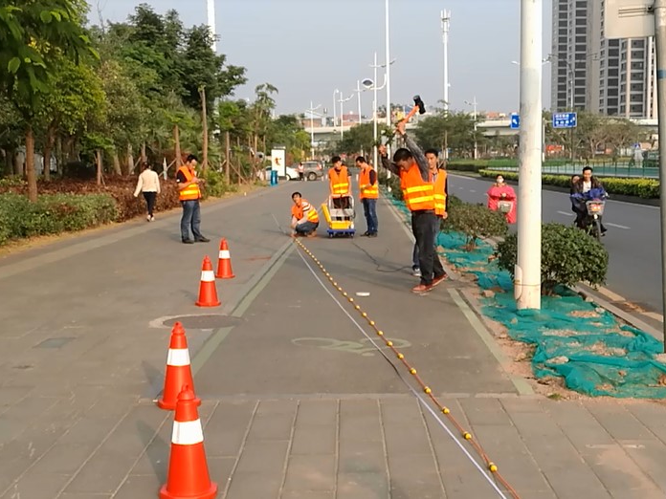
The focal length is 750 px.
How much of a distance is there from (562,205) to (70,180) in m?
18.0

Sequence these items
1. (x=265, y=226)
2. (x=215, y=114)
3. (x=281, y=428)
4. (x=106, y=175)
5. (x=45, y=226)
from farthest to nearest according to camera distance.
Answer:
1. (x=215, y=114)
2. (x=106, y=175)
3. (x=265, y=226)
4. (x=45, y=226)
5. (x=281, y=428)

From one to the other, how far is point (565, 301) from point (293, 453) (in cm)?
486

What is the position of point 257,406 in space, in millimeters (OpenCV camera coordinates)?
(-509, 1067, 5083)

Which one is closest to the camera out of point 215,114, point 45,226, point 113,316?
point 113,316

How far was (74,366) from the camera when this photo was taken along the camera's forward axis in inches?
242

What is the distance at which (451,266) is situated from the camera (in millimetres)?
11503

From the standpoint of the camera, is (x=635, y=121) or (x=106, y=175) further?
(x=635, y=121)

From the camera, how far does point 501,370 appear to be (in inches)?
231

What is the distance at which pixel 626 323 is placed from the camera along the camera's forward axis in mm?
7416

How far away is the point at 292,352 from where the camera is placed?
654cm

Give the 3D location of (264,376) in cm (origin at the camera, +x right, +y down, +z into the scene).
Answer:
(-53, 98, 581)

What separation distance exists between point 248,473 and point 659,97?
422cm

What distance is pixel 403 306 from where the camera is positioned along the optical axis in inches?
338

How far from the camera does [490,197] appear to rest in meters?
15.3

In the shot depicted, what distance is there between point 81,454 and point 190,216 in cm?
1126

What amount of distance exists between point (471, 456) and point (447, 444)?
211 mm

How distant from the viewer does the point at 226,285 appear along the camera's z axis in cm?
1021

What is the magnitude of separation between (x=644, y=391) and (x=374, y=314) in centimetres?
335

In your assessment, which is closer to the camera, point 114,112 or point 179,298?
point 179,298

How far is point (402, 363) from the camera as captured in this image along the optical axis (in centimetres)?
611

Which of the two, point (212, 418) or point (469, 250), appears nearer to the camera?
point (212, 418)

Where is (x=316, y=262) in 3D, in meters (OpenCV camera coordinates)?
(-0.28, 0.22, 12.51)
